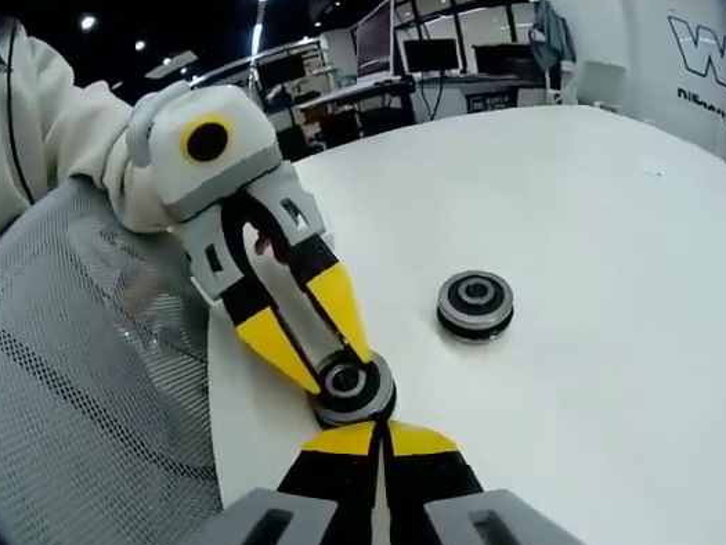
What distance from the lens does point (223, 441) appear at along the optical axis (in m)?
0.133

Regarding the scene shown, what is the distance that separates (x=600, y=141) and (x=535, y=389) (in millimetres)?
546

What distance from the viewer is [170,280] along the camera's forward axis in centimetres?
24.3

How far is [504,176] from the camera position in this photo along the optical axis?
12.04 inches

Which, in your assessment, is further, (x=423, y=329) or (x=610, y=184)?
(x=610, y=184)

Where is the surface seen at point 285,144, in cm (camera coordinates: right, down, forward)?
(-103.2, -170.8, 355.3)

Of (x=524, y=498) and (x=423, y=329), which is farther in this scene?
(x=423, y=329)

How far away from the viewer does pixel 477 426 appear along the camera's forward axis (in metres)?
0.112

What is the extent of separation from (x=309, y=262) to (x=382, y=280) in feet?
0.251

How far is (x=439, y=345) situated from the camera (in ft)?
0.506

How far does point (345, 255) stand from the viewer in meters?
0.247

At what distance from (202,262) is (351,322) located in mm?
89

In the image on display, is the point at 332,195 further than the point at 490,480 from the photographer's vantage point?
Yes

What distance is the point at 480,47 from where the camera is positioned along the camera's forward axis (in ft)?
8.385

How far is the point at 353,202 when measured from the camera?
32.6 cm

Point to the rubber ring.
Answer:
(364,414)

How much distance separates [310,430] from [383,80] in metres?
0.732

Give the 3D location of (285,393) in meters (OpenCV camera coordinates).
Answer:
(-0.044, 0.068, 0.152)
